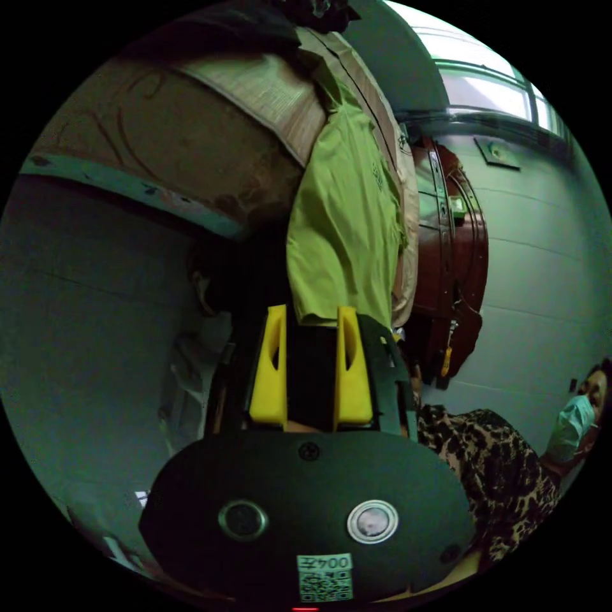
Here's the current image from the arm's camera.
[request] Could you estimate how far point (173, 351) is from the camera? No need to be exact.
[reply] 0.86 m.
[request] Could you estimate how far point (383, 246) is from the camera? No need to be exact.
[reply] 0.73 m.
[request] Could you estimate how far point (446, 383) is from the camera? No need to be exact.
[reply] 1.40 m.
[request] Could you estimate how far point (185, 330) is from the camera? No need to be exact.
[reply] 0.90 m.
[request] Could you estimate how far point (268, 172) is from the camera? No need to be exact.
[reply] 0.29 m.
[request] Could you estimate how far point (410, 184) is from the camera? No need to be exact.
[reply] 1.25 m.
